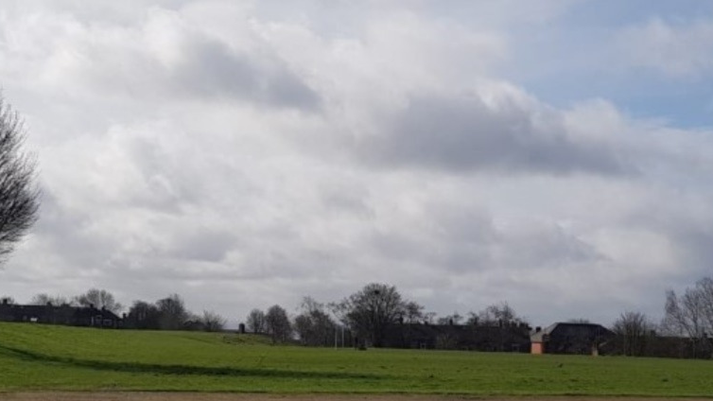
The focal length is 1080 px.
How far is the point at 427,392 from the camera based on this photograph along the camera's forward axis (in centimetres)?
3255

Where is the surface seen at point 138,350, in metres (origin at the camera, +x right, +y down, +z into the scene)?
(-13.86, 9.53, 67.95)

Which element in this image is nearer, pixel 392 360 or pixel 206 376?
pixel 206 376

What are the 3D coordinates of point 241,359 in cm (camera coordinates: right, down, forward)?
(-643, 892, 5996)

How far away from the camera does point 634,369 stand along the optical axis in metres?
61.8

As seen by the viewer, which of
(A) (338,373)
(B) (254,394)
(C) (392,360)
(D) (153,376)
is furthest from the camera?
(C) (392,360)

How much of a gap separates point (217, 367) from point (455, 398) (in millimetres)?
19103

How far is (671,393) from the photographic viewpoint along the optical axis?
34.9 m

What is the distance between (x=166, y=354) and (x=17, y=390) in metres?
33.7

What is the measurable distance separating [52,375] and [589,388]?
1852 cm

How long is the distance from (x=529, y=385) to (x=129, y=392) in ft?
49.4

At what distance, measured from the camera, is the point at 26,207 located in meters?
58.4

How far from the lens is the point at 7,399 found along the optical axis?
86.6 feet

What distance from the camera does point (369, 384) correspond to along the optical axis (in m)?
35.8

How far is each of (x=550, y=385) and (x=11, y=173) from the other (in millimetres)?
32680

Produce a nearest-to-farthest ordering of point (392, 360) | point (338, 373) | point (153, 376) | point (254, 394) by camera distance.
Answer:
point (254, 394) < point (153, 376) < point (338, 373) < point (392, 360)

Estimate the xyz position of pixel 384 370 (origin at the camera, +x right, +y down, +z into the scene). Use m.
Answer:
(1.28, 7.81, 49.48)

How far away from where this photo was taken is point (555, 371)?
54335mm

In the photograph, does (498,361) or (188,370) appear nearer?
(188,370)

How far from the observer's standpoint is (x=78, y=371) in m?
40.2

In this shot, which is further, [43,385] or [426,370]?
[426,370]

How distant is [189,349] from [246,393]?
47882 millimetres

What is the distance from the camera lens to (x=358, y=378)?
130 ft
